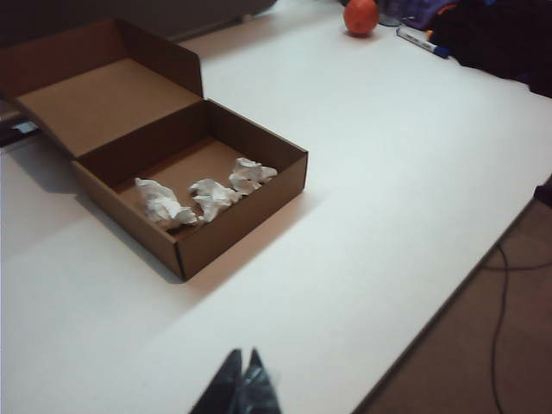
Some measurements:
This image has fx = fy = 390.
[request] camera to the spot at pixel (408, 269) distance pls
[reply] ~43.7 cm
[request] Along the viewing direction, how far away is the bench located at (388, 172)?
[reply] ~55.3 cm
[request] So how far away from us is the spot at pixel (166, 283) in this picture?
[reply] ~41.0 cm
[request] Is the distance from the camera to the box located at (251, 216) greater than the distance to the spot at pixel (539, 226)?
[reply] no
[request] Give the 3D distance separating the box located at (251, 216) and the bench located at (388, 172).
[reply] ~22.1 cm
